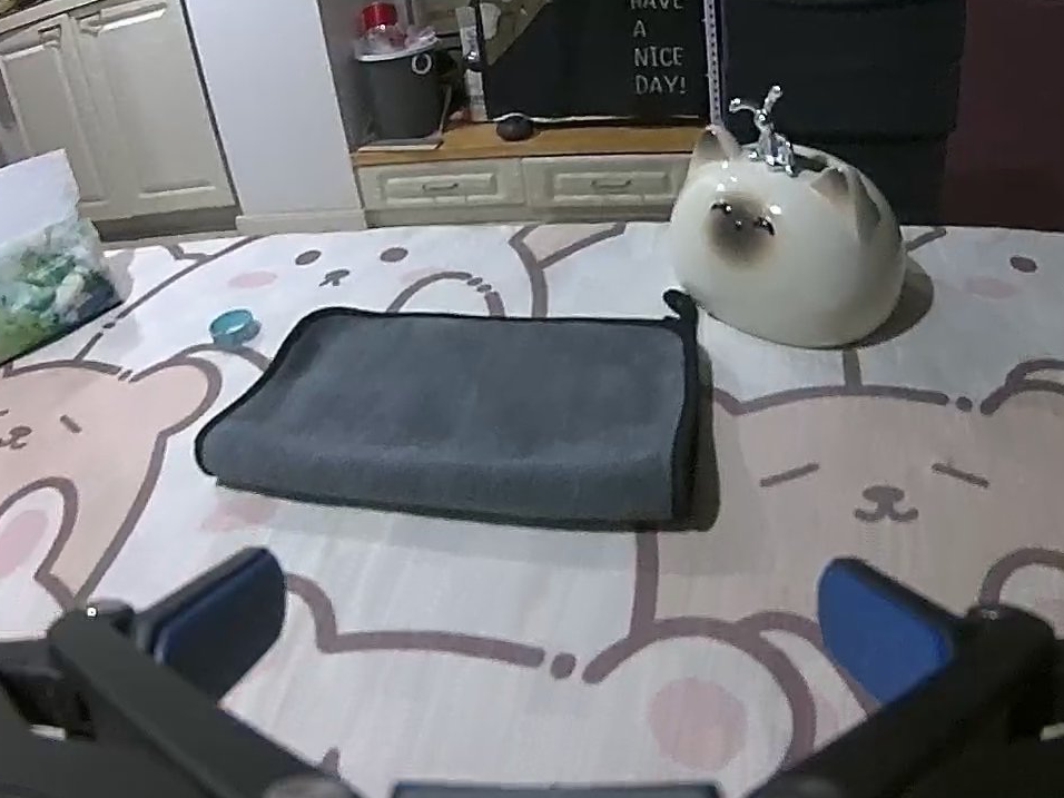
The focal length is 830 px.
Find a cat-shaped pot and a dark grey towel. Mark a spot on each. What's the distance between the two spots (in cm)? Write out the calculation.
Cat-shaped pot: at (798, 260), depth ~ 49.9 cm
Dark grey towel: at (526, 421), depth ~ 48.6 cm
Gap in the image plane ~ 19.5 cm
Depth gap = 49.9 - 48.6 = 1.3 cm
Straight-line distance = sqrt(gap in the image plane**2 + depth gap**2) = sqrt(19.5**2 + 1.3**2) = 19.5 cm
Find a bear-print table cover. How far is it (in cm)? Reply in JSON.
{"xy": [1045, 441], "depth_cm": 43.2}
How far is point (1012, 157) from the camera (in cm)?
167.0
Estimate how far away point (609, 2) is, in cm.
197.7
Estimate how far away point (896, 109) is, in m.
1.15
